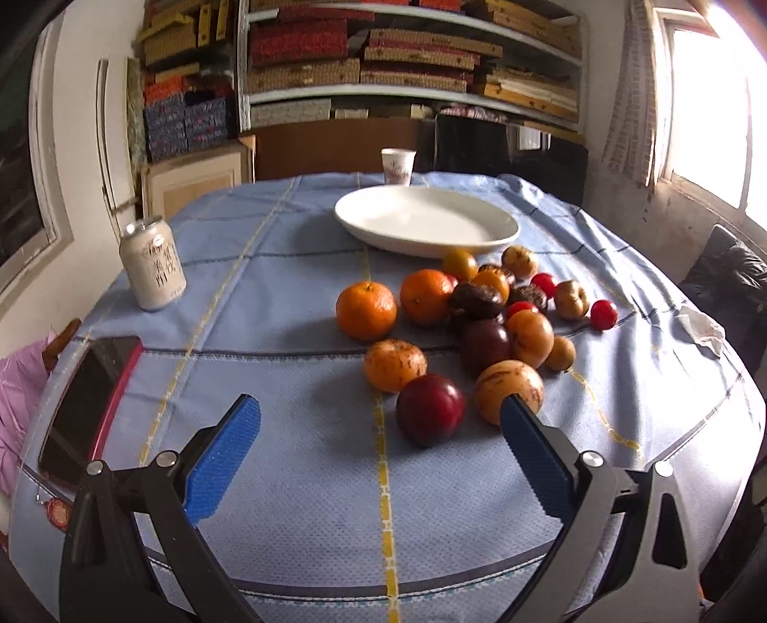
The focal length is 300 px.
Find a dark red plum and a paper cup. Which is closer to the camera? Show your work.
Dark red plum: pixel (429, 416), depth ≈ 14.6 cm
Paper cup: pixel (398, 166), depth ≈ 55.5 cm
Depths: 14.6 < 55.5
Answer: dark red plum
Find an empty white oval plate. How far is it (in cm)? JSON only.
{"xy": [427, 221], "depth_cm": 42.9}
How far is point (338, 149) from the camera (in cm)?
123.6
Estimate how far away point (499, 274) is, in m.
0.249
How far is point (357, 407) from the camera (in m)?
0.181
